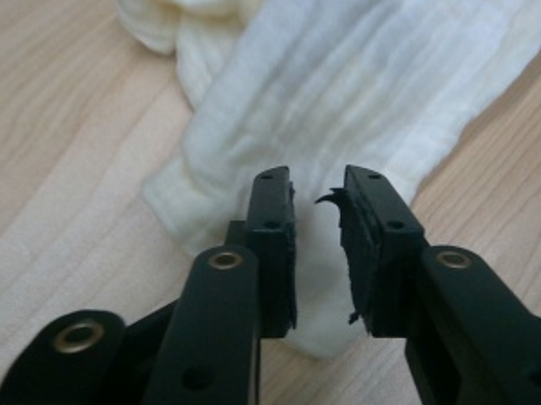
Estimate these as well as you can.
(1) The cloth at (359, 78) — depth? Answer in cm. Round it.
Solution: 12 cm
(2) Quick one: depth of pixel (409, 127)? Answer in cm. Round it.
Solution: 12 cm
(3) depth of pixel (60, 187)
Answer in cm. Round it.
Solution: 13 cm
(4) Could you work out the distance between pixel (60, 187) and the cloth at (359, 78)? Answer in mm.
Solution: 100 mm
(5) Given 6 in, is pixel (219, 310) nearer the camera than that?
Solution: Yep
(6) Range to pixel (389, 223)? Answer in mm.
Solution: 78 mm
